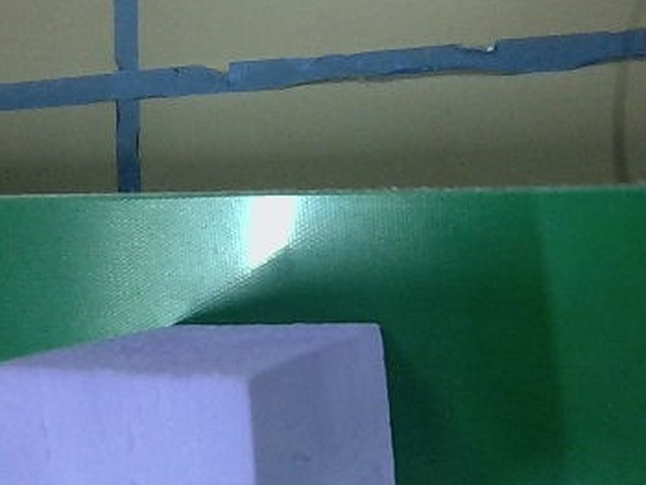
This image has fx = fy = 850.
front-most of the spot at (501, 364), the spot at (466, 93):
The spot at (501, 364)
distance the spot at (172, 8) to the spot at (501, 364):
179 millimetres
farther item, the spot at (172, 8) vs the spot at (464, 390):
The spot at (172, 8)
